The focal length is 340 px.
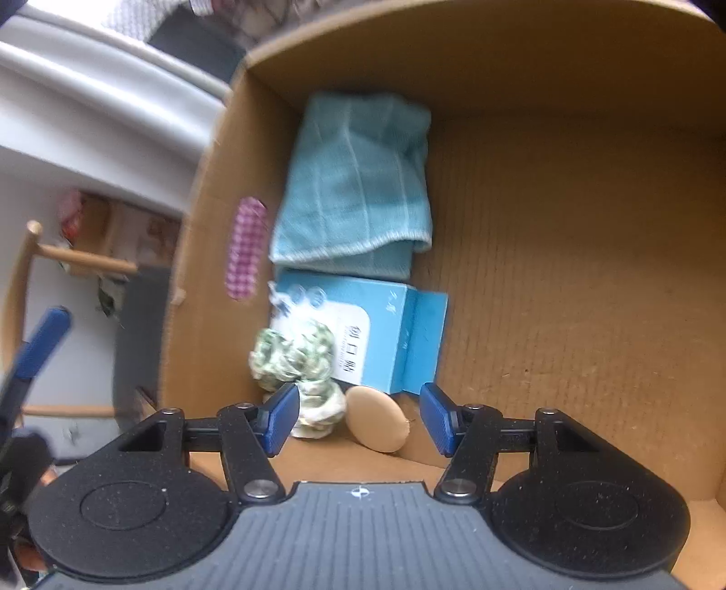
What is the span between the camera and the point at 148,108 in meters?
0.69

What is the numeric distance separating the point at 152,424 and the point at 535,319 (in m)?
0.20

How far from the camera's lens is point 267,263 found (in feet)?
0.84

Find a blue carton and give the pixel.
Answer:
(363,335)

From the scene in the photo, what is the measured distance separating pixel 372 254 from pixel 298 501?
0.578ft

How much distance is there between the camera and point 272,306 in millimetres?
259

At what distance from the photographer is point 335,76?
0.20 m

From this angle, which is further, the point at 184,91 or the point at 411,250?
the point at 184,91

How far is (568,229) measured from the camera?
0.18 m

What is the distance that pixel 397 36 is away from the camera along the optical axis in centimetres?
15.7

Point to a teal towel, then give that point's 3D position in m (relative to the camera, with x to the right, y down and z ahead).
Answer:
(354, 182), at (-0.007, -0.082, 0.211)

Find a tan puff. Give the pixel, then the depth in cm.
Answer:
(377, 424), 21.3 cm

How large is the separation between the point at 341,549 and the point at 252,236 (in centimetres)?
23.2

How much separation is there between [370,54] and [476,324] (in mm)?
191

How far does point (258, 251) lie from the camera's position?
248 millimetres

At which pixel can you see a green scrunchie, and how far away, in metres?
(295, 358), 0.208 metres

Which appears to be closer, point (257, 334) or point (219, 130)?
point (219, 130)

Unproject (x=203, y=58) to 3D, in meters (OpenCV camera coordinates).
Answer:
(-0.602, -0.933, 0.900)

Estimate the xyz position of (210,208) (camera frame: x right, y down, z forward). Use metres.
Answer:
(-0.105, -0.067, 0.207)

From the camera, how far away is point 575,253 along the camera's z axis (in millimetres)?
181

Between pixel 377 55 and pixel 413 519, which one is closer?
pixel 413 519
